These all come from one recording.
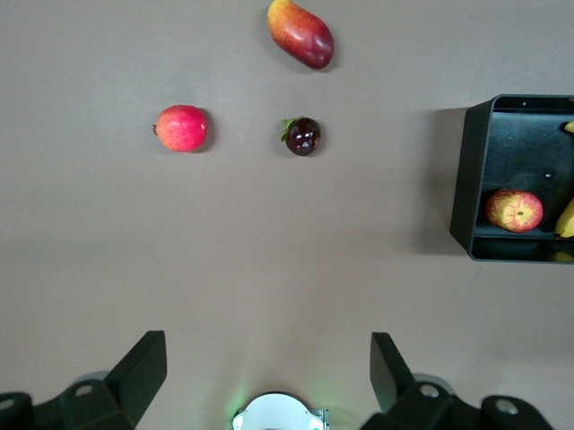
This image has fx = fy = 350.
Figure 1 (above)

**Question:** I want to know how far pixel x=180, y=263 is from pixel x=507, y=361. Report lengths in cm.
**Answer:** ~66.3 cm

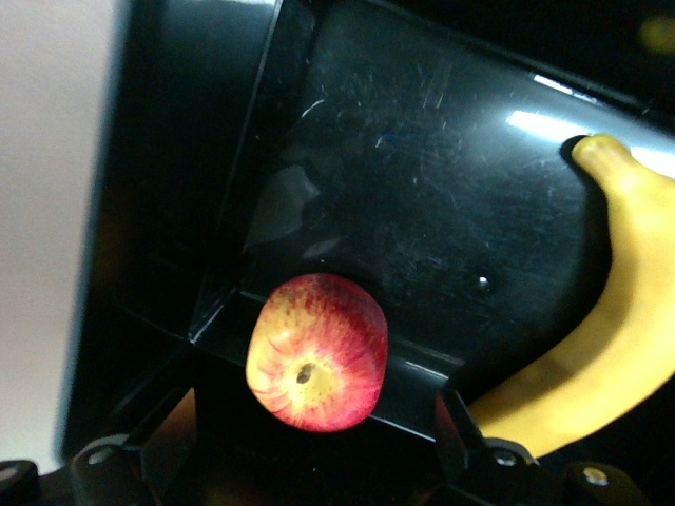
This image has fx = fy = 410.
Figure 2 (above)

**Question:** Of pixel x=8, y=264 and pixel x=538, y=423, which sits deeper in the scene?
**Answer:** pixel x=8, y=264

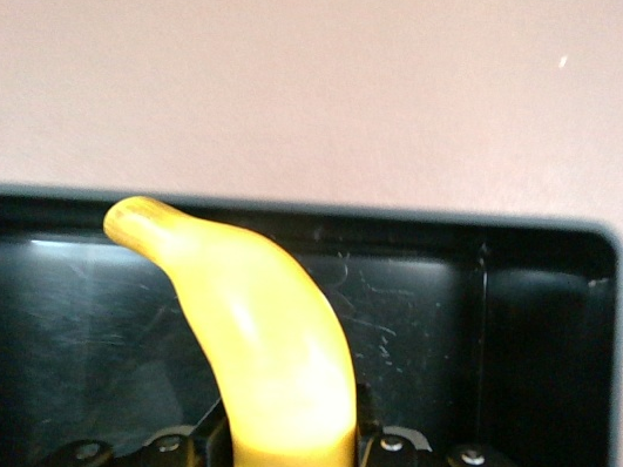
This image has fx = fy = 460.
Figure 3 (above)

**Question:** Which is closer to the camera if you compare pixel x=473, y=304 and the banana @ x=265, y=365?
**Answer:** the banana @ x=265, y=365

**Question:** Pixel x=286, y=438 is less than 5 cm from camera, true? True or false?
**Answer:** false

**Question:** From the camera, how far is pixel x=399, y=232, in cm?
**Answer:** ~18.4 cm

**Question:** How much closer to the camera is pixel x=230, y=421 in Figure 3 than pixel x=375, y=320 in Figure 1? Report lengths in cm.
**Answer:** 54.0 cm

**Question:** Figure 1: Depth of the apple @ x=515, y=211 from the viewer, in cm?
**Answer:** ~53.8 cm

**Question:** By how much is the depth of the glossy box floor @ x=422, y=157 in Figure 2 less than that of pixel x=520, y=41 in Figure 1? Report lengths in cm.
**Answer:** 33.4 cm

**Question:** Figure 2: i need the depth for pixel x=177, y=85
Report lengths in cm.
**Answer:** ~14.5 cm

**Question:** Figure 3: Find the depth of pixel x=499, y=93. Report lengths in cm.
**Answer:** ~26.0 cm

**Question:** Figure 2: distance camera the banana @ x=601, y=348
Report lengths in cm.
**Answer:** ~19.4 cm

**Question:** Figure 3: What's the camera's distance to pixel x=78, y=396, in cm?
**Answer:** ~24.3 cm

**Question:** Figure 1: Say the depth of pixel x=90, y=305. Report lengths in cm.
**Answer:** ~69.6 cm

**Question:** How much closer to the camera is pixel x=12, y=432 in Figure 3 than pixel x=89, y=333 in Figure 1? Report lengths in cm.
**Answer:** 47.1 cm

